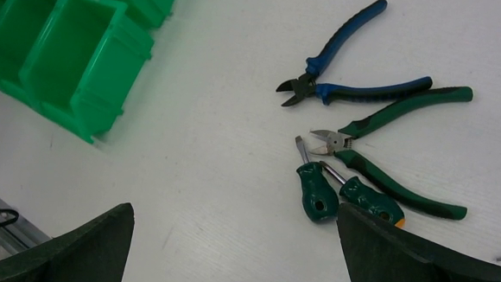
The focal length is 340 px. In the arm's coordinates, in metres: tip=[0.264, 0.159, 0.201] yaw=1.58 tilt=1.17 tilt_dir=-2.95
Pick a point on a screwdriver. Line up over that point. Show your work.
Screwdriver: pixel (319, 199)
Spot straight below the gripper: (319, 237)
Gap right in the picture ≈ 0.007 m
Gap up in the picture ≈ 0.033 m
Picture right, in the arm's axes = (cos(yaw), sin(yaw)) = (cos(1.58), sin(1.58)) = (-0.009, 1.000)
Picture up, in the arm's axes = (-sin(yaw), cos(yaw)) = (-1.000, -0.009)
Move = gap right · picture right + gap up · picture up = 0.007 · (-0.009, 1.000) + 0.033 · (-1.000, -0.009) = (-0.033, 0.007) m
Target = tip + move = (0.264, 0.159) + (-0.033, 0.007) = (0.231, 0.166) m
Distance to move = √((-0.033)² + 0.007²) = 0.034 m
Lined up before the move (within 0.02 m)? 0.034 ≥ 0.02, so no
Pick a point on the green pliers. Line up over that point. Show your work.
Green pliers: pixel (339, 141)
Spot straight below the gripper: (319, 237)
Gap right in the picture ≈ 0.029 m
Gap up in the picture ≈ 0.092 m
Picture right, in the arm's axes = (cos(yaw), sin(yaw)) = (cos(1.58), sin(1.58)) = (-0.009, 1.000)
Picture up, in the arm's axes = (-sin(yaw), cos(yaw)) = (-1.000, -0.009)
Move = gap right · picture right + gap up · picture up = 0.029 · (-0.009, 1.000) + 0.092 · (-1.000, -0.009) = (-0.092, 0.028) m
Target = tip + move = (0.264, 0.159) + (-0.092, 0.028) = (0.172, 0.187) m
Distance to move = √((-0.092)² + 0.028²) = 0.096 m
Lined up before the move (within 0.02 m)? 0.096 ≥ 0.02, so no
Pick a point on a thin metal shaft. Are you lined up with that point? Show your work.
Thin metal shaft: pixel (326, 167)
Spot straight below the gripper: (319, 237)
Gap right in the picture ≈ 0.014 m
Gap up in the picture ≈ 0.068 m
Picture right, in the arm's axes = (cos(yaw), sin(yaw)) = (cos(1.58), sin(1.58)) = (-0.009, 1.000)
Picture up, in the arm's axes = (-sin(yaw), cos(yaw)) = (-1.000, -0.009)
Move = gap right · picture right + gap up · picture up = 0.014 · (-0.009, 1.000) + 0.068 · (-1.000, -0.009) = (-0.068, 0.013) m
Target = tip + move = (0.264, 0.159) + (-0.068, 0.013) = (0.196, 0.172) m
Distance to move = √((-0.068)² + 0.013²) = 0.069 m
Lined up (within 0.02 m)? 0.069 ≥ 0.02, so no
